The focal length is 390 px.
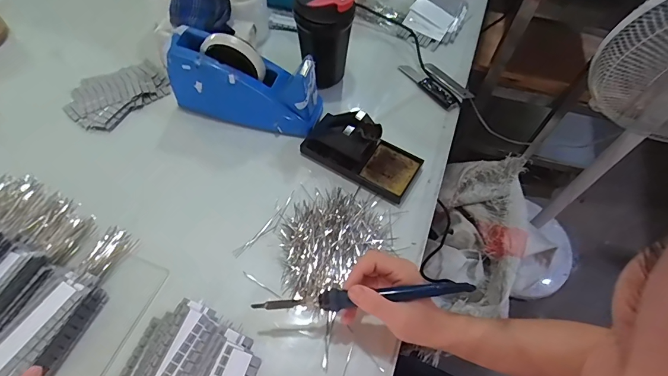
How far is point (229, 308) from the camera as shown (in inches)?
17.67

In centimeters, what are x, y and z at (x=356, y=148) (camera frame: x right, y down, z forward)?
(3.0, -5.2, 51.9)

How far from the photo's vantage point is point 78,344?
16.48 inches

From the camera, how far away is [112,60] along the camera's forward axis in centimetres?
64.9

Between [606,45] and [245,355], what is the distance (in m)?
0.67

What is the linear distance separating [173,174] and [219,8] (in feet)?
0.86

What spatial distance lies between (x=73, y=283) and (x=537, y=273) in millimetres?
1006

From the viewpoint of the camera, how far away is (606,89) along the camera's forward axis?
2.335 feet

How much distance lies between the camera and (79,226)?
0.48 m

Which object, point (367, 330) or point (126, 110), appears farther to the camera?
point (126, 110)

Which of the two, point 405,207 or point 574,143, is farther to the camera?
point 574,143

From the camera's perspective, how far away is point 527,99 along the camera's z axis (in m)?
1.25

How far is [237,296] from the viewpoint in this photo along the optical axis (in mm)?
457

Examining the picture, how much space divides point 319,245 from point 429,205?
16.7cm

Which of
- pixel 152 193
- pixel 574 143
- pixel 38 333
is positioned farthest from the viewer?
pixel 574 143

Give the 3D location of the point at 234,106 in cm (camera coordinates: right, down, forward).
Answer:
(-14.5, -11.8, 56.8)

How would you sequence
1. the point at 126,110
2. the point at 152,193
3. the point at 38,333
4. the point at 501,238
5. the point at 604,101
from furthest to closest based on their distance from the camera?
the point at 501,238 → the point at 604,101 → the point at 126,110 → the point at 152,193 → the point at 38,333

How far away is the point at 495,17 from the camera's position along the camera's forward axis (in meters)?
1.19

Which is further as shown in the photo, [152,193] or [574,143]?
[574,143]

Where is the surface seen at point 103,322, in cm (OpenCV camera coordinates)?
(-25.6, 14.9, 43.5)

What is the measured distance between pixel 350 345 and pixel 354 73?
42.5 centimetres

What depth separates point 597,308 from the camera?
4.292 ft

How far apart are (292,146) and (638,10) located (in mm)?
515
